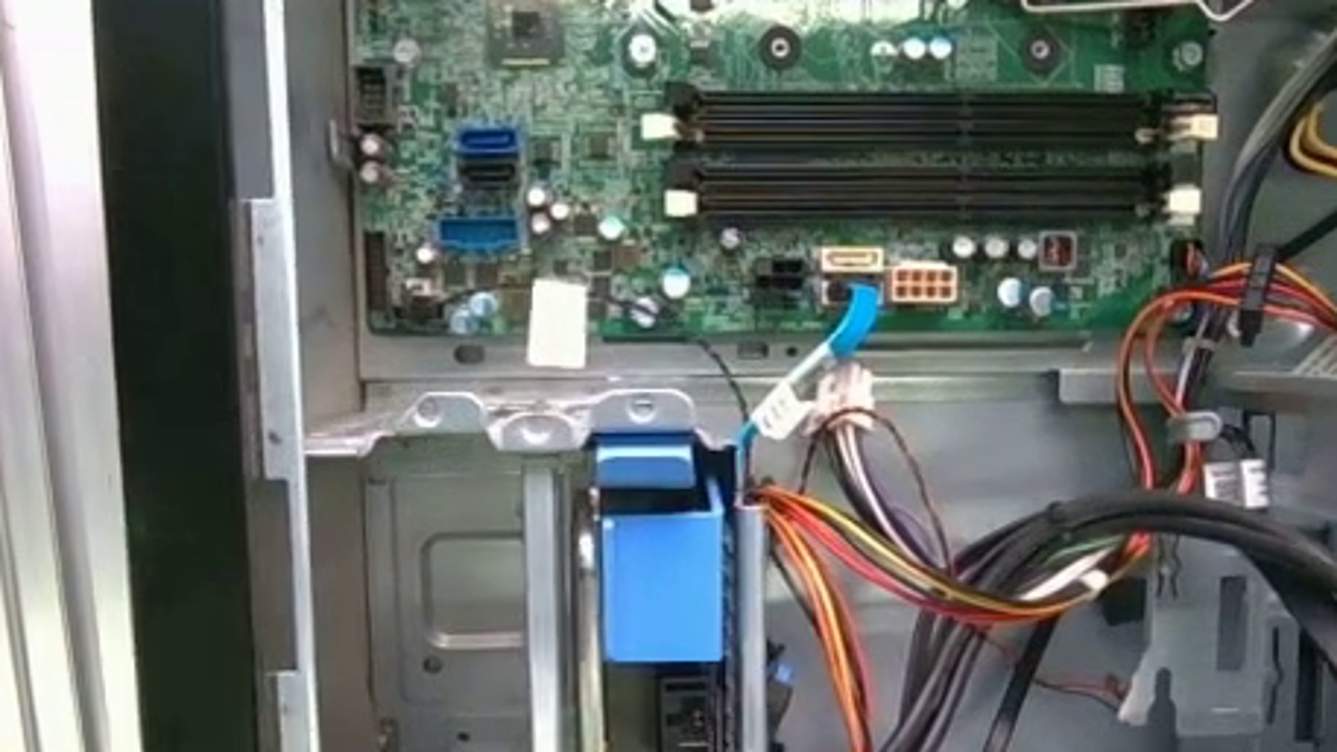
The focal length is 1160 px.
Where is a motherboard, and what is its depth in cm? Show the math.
Position in the image: (727, 48)
Edges: (355, 55), (1203, 55)
Span in pixels = 1203 - 355 = 848 px
Physical span ≈ 24.9 cm
Depth = focal length · physical span / span in pixels = 1160 · 24.9 / 848 = 34.1 cm
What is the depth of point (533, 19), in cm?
33.1
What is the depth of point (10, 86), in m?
0.344
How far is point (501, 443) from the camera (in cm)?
20.0
